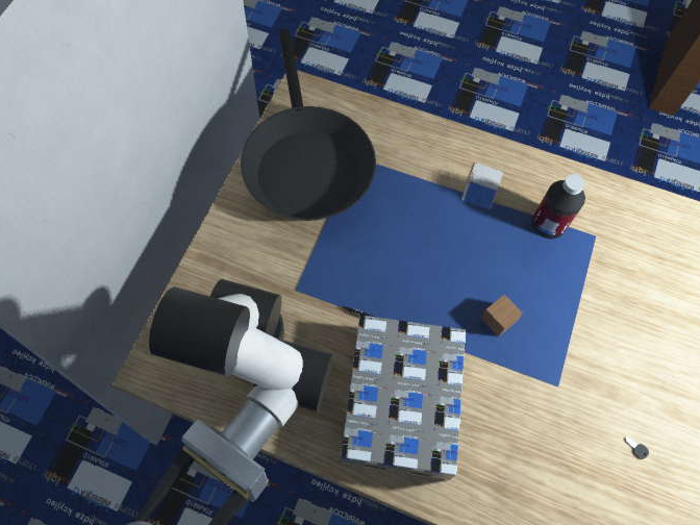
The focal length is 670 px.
extra camera distance the card at [482, 185] compared to pixel [424, 344]	0.19 metres.
the bottle at [559, 206] depth (from camera)	1.10 metres.
depth order the box at [404, 398] vs the pan at [306, 156] - farther	The pan.
measured depth of pixel [11, 378]	1.75 metres.
closer to viewer pixel [366, 77] vs pixel [342, 339]	Pixel [342, 339].
further back: pixel [551, 141] or pixel [350, 125]	Pixel [551, 141].
the card at [482, 185] → the box at [404, 398] length	0.44 metres.
pixel [664, 27] distance from lens	2.34 metres.
